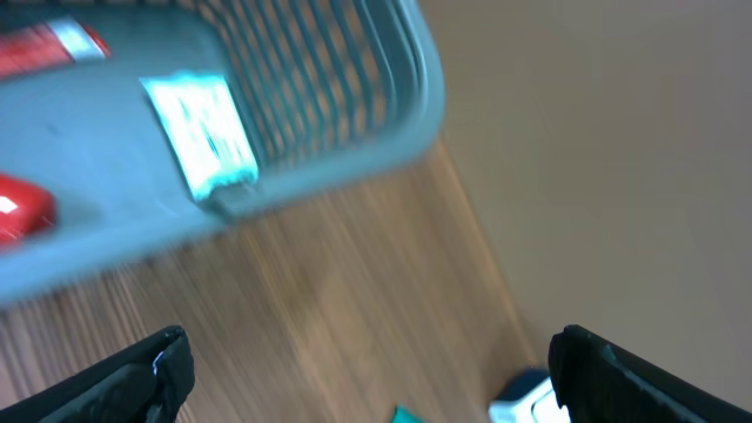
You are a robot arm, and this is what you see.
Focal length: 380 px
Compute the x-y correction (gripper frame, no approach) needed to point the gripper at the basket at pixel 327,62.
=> Go 0.040m left and 0.046m up.
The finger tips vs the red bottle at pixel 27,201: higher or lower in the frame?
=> In the frame, the finger tips appear lower than the red bottle at pixel 27,201.
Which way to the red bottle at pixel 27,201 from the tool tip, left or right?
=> Left, judging by the image.
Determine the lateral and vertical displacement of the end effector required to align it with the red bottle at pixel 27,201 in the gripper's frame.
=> You'd move 0.259m left and 0.044m down.
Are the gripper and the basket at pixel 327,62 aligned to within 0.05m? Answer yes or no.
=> No
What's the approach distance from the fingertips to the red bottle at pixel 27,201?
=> 0.184m or so.
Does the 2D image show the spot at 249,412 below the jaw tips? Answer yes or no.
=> Yes.
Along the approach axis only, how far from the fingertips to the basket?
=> About 0.257m.
